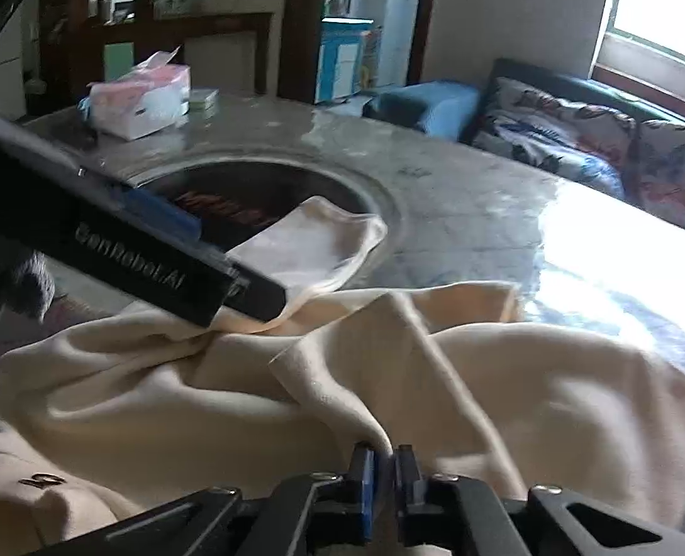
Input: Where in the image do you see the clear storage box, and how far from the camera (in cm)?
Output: I can't spot any clear storage box.
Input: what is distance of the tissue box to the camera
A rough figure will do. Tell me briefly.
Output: Roughly 52 centimetres from the viewpoint.
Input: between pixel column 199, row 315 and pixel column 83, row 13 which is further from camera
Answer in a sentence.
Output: It's pixel column 83, row 13.
